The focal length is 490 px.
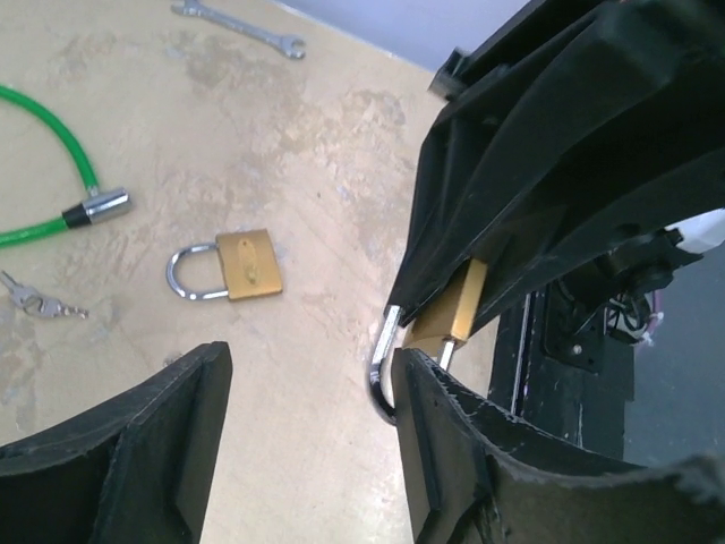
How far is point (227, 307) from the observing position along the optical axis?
44.4 cm

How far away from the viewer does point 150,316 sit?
1.375 ft

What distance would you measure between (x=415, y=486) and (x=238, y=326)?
35.3cm

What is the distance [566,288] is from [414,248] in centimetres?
41.4

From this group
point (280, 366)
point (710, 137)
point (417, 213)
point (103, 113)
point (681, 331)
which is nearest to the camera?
point (710, 137)

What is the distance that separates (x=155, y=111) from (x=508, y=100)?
0.458 meters

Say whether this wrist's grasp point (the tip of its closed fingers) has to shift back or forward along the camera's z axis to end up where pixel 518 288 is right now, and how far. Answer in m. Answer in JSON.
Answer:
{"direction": "forward", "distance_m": 0.027}

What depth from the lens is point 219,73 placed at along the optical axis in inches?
22.09

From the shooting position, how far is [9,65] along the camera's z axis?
48.2 cm

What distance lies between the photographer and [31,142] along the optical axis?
454 mm

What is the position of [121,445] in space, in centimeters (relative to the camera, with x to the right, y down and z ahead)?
(-3.7, 2.7, 7.3)

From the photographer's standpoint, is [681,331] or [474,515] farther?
[681,331]

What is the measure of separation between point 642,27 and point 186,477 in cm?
14.1

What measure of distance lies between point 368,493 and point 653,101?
0.372 m

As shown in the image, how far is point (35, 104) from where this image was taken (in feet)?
1.519

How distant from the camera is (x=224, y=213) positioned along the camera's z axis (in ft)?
1.591

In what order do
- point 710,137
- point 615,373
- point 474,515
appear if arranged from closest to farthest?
point 474,515, point 710,137, point 615,373

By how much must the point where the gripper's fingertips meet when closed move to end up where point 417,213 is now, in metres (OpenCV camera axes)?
(0.037, -0.048, 0.047)

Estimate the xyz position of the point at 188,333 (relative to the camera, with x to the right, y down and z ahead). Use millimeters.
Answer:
(-154, 55, 423)

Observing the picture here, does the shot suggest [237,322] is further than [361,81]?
No

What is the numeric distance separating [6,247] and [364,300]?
1.073ft

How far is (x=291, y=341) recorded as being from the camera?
450mm

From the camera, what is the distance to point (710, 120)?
0.128 meters

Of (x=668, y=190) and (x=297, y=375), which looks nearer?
(x=668, y=190)

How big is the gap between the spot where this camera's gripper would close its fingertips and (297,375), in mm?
302

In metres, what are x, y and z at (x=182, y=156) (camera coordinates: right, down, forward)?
(-0.187, -0.120, 0.498)

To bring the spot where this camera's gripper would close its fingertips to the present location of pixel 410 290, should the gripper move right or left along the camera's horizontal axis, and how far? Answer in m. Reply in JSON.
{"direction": "right", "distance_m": 0.033}
